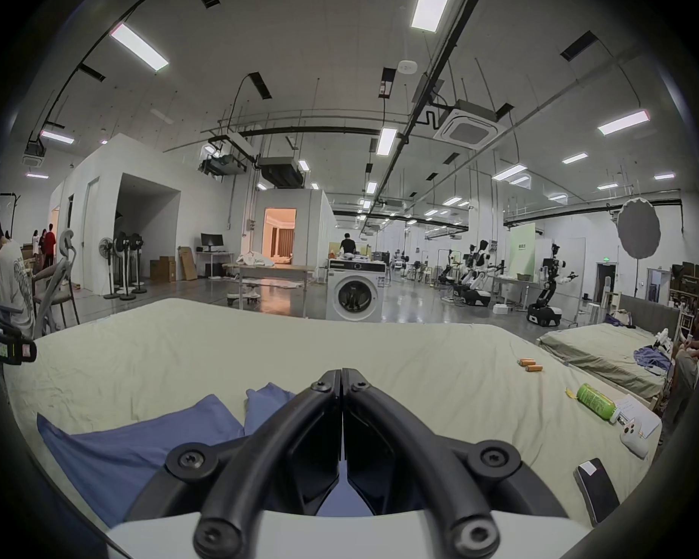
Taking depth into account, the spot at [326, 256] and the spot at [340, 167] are 406 centimetres apart.
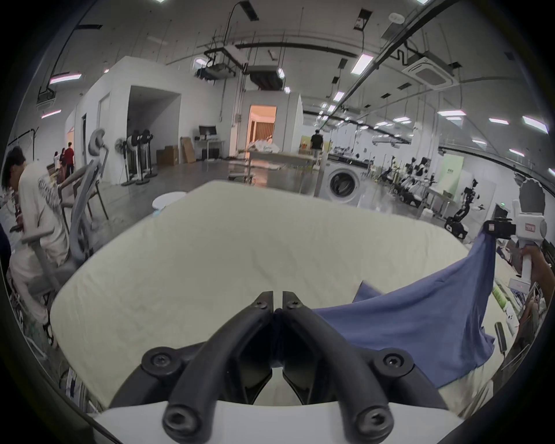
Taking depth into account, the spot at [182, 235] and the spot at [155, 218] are 19 centimetres apart.
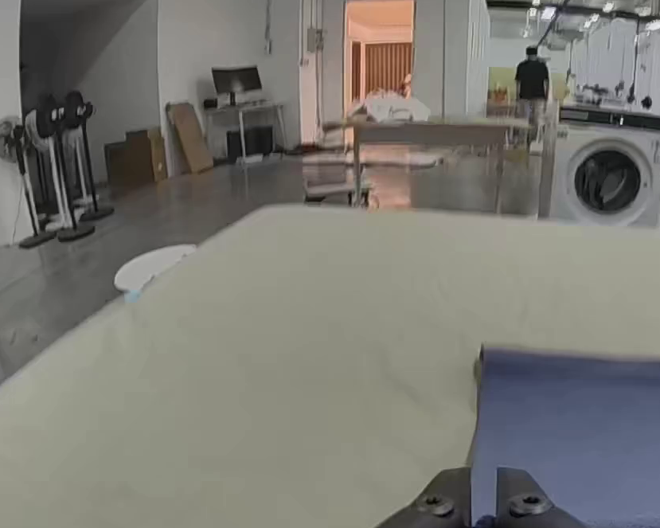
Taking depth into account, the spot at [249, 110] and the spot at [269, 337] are 584 centimetres apart.
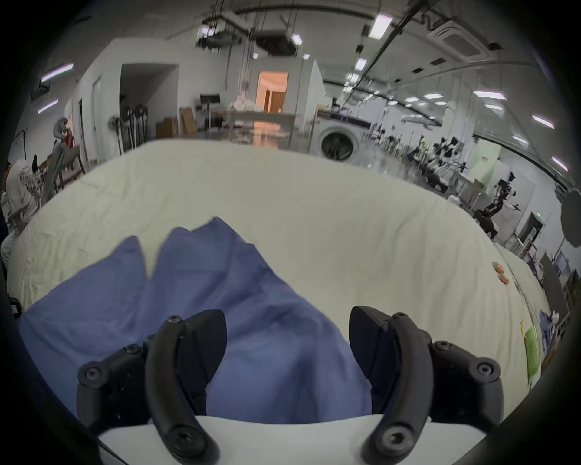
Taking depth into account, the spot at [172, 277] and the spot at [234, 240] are 10 centimetres apart.
